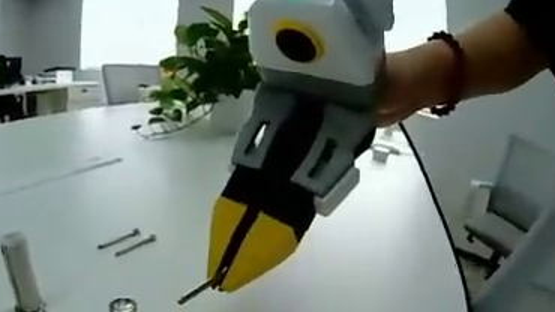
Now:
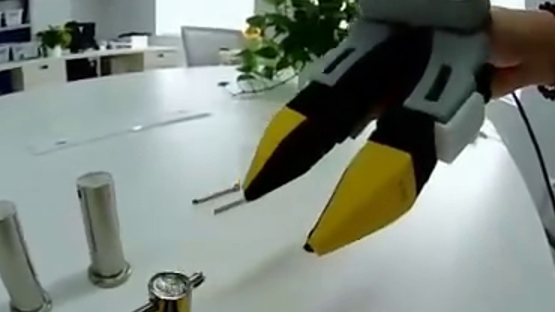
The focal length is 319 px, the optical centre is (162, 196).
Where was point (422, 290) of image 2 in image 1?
[302, 308]
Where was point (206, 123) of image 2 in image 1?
[117, 169]
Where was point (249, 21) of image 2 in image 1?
[162, 64]
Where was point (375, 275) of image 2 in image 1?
[257, 298]
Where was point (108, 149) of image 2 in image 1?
[28, 198]
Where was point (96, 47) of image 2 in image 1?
[22, 82]
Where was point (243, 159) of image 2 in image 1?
[147, 203]
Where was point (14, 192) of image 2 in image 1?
out of view
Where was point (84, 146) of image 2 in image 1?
[8, 195]
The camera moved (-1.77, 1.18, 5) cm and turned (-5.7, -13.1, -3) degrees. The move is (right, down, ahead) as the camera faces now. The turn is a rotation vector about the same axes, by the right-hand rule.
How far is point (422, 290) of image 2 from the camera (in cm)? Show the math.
In image 1: (302, 308)
Lens distortion: too large to triangulate
Estimated depth ≈ 15.6 cm
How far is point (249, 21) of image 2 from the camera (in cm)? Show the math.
In image 1: (162, 64)
Lens distortion: too large to triangulate
Estimated depth ≈ 72.6 cm
